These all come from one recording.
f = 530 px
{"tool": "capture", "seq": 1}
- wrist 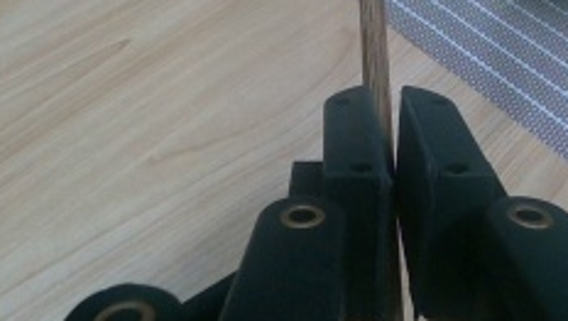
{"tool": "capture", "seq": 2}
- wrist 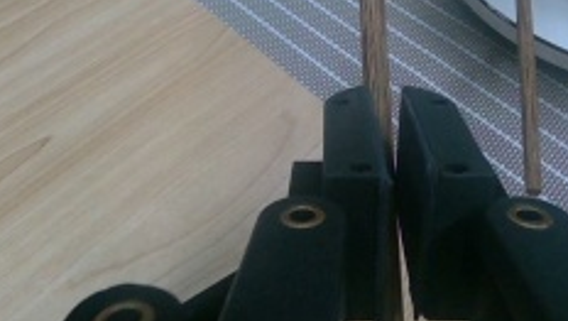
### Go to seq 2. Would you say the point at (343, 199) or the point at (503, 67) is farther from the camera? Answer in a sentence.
Between the point at (503, 67) and the point at (343, 199), the one that lies farther from the camera is the point at (503, 67).

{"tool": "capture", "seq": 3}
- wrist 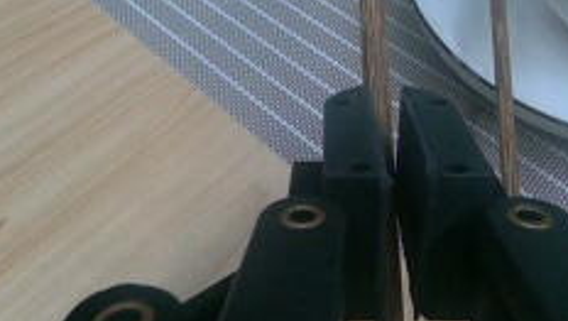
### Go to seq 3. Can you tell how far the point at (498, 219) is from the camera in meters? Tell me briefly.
The point at (498, 219) sits 0.071m from the camera.

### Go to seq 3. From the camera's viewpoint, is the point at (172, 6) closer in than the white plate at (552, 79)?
No.

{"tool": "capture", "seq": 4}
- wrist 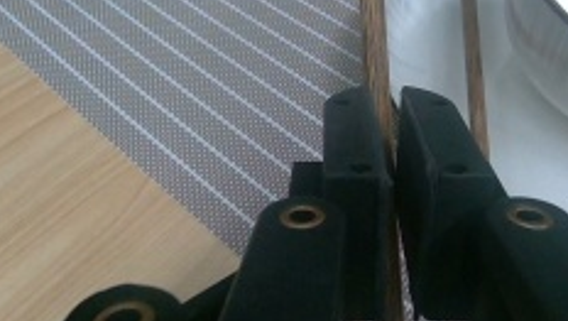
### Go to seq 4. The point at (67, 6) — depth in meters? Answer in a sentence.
Seen from the camera, the point at (67, 6) lies at a depth of 0.274m.

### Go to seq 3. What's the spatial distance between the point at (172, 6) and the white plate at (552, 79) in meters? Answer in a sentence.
From the point at (172, 6) to the white plate at (552, 79) it is 0.178m.

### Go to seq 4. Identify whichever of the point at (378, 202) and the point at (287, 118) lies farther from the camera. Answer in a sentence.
Of the point at (378, 202) and the point at (287, 118), the more remote from the camera is the point at (287, 118).

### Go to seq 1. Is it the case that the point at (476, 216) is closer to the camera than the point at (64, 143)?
Yes.

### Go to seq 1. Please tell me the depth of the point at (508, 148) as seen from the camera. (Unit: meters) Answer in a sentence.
From where the picture was taken, the point at (508, 148) is about 0.190m away.

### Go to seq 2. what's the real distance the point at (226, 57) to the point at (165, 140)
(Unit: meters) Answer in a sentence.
Going straight from the point at (226, 57) to the point at (165, 140) covers 0.047m.

